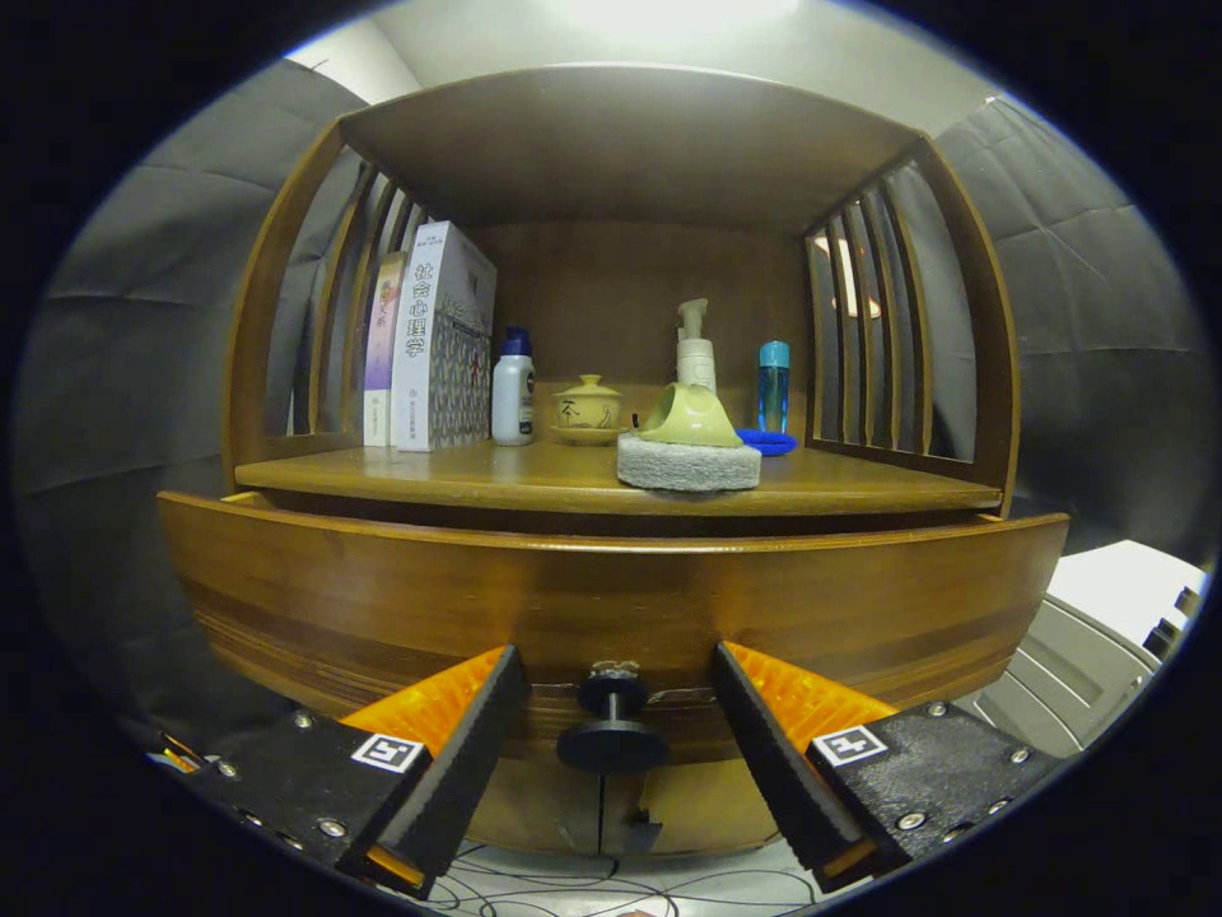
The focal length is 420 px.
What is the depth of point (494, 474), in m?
0.230
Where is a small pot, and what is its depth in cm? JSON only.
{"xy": [591, 403], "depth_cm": 40.9}
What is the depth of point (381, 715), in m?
0.084
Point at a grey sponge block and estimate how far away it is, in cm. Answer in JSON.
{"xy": [665, 466], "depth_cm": 19.2}
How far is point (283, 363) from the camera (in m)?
0.240
